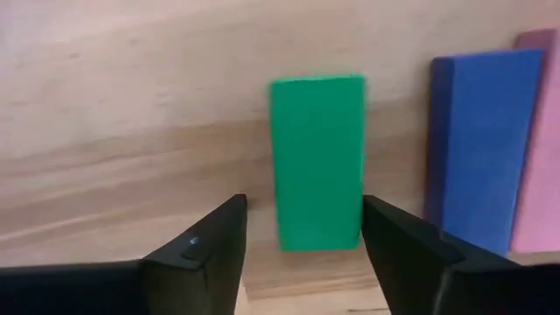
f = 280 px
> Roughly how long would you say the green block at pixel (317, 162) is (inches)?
2.3 inches.
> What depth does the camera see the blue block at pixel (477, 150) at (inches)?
3.6 inches.
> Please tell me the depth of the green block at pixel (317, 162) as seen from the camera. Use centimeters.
9.0 centimeters.
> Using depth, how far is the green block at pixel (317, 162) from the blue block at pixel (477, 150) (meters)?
0.052 meters.
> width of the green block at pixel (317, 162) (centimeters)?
2.9 centimeters.
